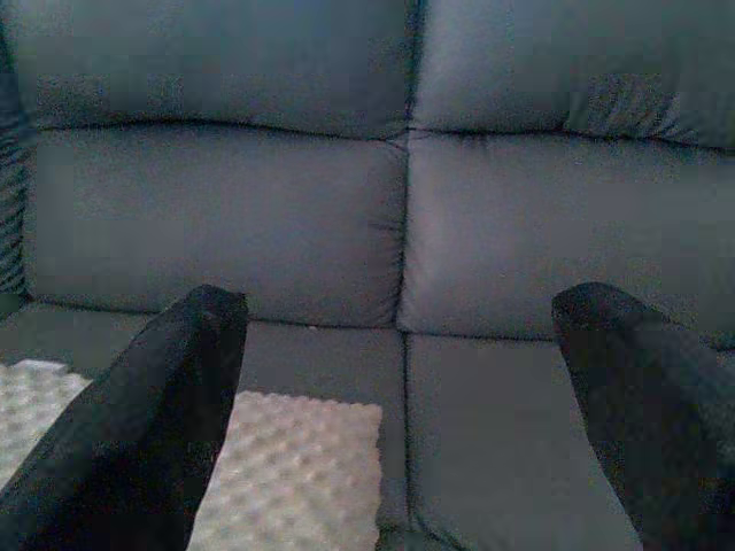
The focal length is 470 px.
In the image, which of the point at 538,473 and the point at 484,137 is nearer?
the point at 538,473

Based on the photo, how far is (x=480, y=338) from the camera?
1.992 ft

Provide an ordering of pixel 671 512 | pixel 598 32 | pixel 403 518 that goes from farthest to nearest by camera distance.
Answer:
pixel 598 32 > pixel 403 518 > pixel 671 512

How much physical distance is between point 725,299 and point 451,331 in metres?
0.351

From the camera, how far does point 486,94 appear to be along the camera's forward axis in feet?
1.801

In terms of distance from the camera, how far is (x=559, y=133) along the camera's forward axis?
1.917 feet

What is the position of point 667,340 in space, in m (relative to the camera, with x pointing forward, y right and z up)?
(0.071, 0.047, -0.011)

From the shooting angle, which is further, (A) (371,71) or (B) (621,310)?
(A) (371,71)

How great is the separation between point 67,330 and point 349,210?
1.250ft

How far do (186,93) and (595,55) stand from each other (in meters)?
0.480

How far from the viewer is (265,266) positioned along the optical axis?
0.588m

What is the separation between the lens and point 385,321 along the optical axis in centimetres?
62.0

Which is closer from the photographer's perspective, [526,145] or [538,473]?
[538,473]

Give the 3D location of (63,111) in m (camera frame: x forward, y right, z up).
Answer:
(0.583, -0.389, 0.202)

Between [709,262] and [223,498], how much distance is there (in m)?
0.614

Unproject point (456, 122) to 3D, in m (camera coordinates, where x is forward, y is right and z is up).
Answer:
(0.576, 0.111, 0.185)

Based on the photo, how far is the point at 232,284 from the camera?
1.931ft

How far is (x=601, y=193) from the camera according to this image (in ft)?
1.868

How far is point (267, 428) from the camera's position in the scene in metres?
0.380

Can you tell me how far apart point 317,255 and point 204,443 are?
520 millimetres

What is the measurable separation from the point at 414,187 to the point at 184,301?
0.527 m

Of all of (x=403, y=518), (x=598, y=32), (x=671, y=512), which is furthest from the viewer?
(x=598, y=32)

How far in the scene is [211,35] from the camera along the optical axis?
1.691 feet
